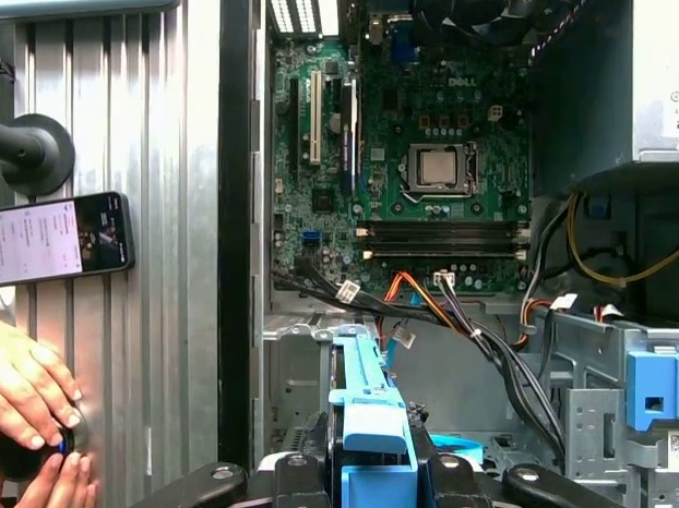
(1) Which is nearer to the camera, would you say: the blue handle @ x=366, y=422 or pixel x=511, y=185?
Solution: the blue handle @ x=366, y=422
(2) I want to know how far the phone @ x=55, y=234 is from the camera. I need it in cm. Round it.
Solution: 43 centimetres
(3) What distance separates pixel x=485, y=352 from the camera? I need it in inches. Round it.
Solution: 14 inches
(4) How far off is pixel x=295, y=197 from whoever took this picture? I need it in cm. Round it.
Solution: 42 centimetres
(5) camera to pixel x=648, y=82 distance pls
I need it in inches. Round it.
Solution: 11 inches
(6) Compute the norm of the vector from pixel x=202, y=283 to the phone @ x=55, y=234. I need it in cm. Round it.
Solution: 15 centimetres
